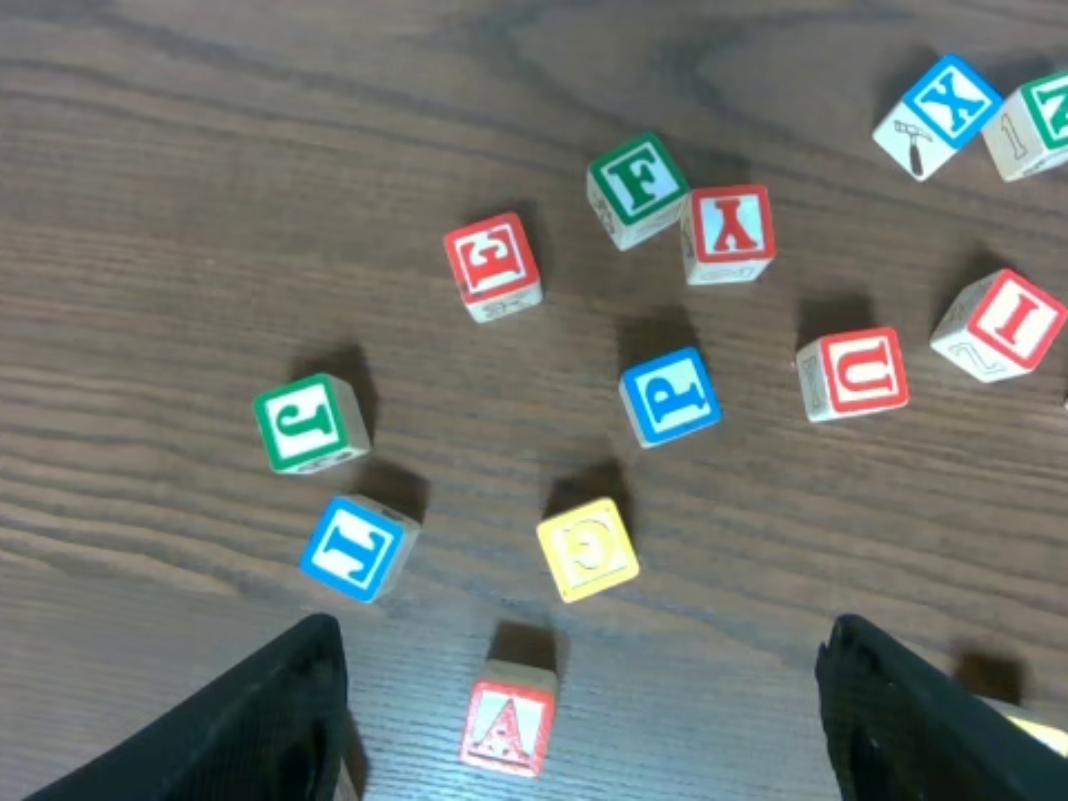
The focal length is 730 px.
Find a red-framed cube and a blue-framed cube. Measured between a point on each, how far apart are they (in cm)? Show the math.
Red-framed cube: at (490, 254), depth ≈ 27.4 cm
Blue-framed cube: at (668, 390), depth ≈ 26.9 cm
Difference across the image ≈ 8.4 cm
Depth difference = 27.4 - 26.9 = 0.5 cm
Total distance = sqrt(difference across the image^2 + depth difference^2) = sqrt(8.4^2 + 0.5^2) = 8.4 cm
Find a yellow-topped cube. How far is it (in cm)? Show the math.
Pixel: (584, 537)
Opposite edges: (572, 509), (603, 588)
Size in pixels = sqrt((603 - 572)^2 + (588 - 509)^2) = 85 px
Physical size ≈ 3.0 cm
Depth = focal length * physical size / size in pixels = 730 * 3.0 / 85 = 25.8 cm
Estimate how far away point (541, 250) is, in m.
0.31
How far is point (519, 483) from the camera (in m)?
0.29
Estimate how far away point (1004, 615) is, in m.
0.29
